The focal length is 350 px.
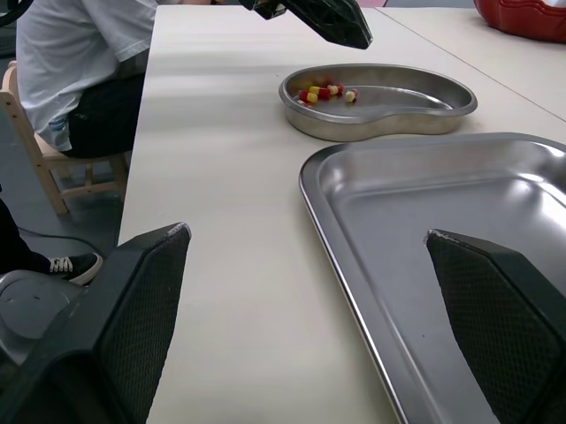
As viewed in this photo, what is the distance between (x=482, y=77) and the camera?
427mm

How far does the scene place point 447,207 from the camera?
22.5cm

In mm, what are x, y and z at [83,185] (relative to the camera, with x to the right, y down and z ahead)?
(-722, -117, 1246)

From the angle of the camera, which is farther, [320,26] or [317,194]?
[320,26]

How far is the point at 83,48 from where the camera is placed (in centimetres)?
86.0

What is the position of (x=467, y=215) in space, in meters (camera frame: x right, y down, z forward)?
(0.120, -0.001, 0.220)

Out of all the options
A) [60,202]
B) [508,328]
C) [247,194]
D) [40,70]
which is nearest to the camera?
[508,328]

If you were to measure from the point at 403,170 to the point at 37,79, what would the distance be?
3.331ft

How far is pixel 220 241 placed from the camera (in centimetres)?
19.0

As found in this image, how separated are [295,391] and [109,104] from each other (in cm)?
95.2

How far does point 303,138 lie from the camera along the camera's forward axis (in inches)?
11.20

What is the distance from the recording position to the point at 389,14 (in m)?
0.670

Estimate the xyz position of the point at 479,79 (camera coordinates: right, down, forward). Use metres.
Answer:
(0.244, -0.170, 0.418)

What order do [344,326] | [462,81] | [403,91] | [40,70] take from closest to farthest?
[344,326], [403,91], [462,81], [40,70]

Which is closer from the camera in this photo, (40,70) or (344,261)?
(344,261)

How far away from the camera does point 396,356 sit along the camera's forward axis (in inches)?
4.97

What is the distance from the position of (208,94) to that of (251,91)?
0.045 meters

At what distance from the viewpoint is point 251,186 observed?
0.230m

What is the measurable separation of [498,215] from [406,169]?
6.6cm

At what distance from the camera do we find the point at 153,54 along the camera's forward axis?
428 mm

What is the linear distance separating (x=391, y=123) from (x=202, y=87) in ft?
0.649

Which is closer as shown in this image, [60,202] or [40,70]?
[40,70]

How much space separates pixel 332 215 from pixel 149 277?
123 millimetres
